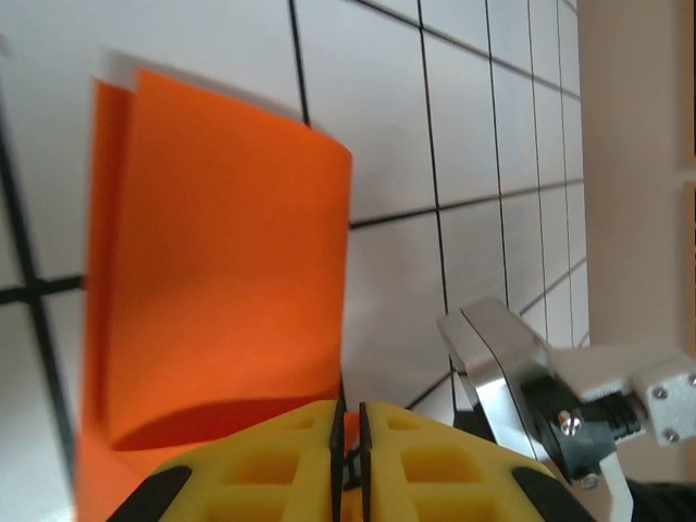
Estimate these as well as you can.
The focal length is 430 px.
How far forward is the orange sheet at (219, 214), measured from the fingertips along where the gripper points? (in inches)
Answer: Roughly 2.3 in
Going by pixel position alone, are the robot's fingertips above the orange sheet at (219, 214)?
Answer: No
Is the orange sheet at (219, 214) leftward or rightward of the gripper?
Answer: Left
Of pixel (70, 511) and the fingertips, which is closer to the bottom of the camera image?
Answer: Pixel (70, 511)
